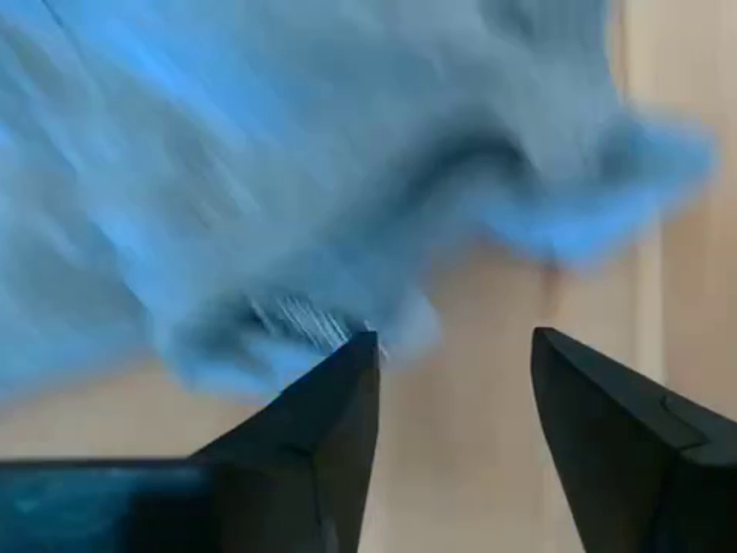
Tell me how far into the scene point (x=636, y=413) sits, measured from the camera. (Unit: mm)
roughly 65 mm
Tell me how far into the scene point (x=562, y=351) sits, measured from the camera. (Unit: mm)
roughly 89 mm
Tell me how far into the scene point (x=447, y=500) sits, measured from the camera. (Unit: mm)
roughly 145 mm
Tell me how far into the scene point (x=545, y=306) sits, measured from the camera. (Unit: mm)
roughly 161 mm
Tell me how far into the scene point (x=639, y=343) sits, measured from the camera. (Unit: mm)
roughly 164 mm
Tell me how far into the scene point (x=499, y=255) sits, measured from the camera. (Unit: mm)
roughly 161 mm
